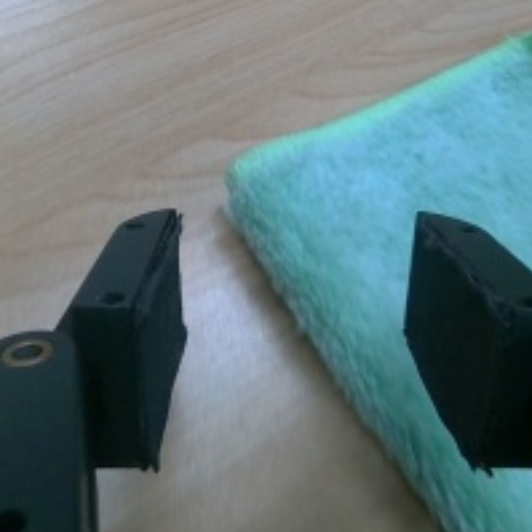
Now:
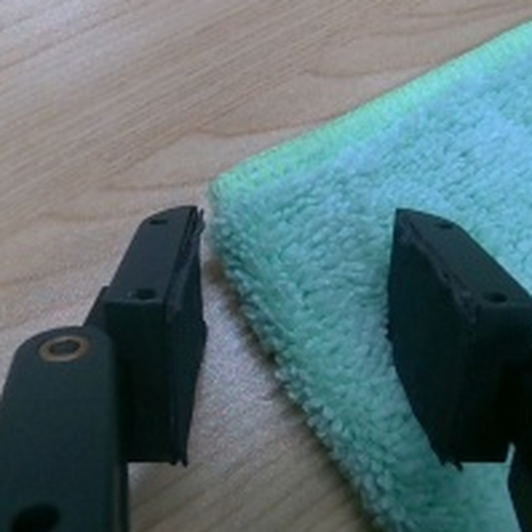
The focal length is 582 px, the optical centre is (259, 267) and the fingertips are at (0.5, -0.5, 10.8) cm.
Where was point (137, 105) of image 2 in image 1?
[162, 113]
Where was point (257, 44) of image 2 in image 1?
[257, 69]
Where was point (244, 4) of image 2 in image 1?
[245, 37]
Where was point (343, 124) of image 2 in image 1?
[327, 133]
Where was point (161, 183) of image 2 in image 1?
[185, 173]
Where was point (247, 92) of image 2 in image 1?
[249, 106]
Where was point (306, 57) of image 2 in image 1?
[294, 82]
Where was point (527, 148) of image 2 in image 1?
[463, 155]
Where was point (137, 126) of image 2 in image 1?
[163, 130]
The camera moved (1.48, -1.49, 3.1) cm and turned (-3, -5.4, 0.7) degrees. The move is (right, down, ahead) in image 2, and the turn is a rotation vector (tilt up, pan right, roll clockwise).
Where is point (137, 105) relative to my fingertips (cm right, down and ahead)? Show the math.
Match in image 1: (162, 113)
Lens distortion: small
Corrected for the turn = (162, 113) rotated by (3, 5.4, -0.7) degrees = (215, 83)
Disparity in x = 215 - 137 = 78 px
Pixels from centre = 215 - 259 = -44 px
Depth = (focal length * move right - pixels from centre * move ahead) / disparity = (582 * 1.48 - (-44) * 3.1) / 78 = (861.36 - (-136.4)) / 78 = 997.76 / 78 = 12.8 cm
Right of the camera = (x - centre x) * depth / focal length = (137 - 259) * 12.8 / 582 = -2.7 cm
Down from the camera = (y - centre y) * depth / focal length = (105 - 267) * 12.8 / 582 = -3.6 cm
From the fingertips = (right, down, depth) - fingertips = (-2.7, -3.6, 12.8) - (0.5, -0.5, 10.8) = (-3.2, -3.1, 2.0) cm
Between the fingers? no
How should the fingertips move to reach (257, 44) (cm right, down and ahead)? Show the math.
Match in image 1: (257, 69)
Lens distortion: small
Corrected for the turn = (257, 69) rotated by (3, 5.4, -0.7) degrees = (310, 33)
Disparity in x = 310 - 257 = 53 px
Pixels from centre = 310 - 259 = 51 px
Depth = (focal length * move right - pixels from centre * move ahead) / disparity = (582 * 1.48 - 51 * 3.1) / 53 = (861.36 - 158.1) / 53 = 703.26 / 53 = 13.3 cm
Right of the camera = (x - centre x) * depth / focal length = (257 - 259) * 13.3 / 582 = 0.0 cm
Down from the camera = (y - centre y) * depth / focal length = (44 - 267) * 13.3 / 582 = -5.1 cm
From the fingertips = (right, down, depth) - fingertips = (0.0, -5.1, 13.3) - (0.5, -0.5, 10.8) = (-0.5, -4.6, 2.5) cm
Between the fingers? no
